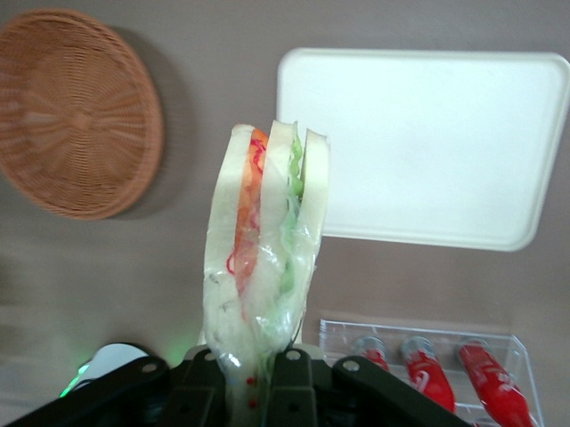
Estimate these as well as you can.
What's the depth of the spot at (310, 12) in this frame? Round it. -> approximately 47 centimeters
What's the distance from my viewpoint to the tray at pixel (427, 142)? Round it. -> approximately 49 centimeters
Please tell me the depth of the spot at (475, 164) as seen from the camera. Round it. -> approximately 49 centimeters
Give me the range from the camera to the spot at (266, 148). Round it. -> approximately 14 centimeters
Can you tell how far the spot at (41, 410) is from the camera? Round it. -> approximately 9 centimeters
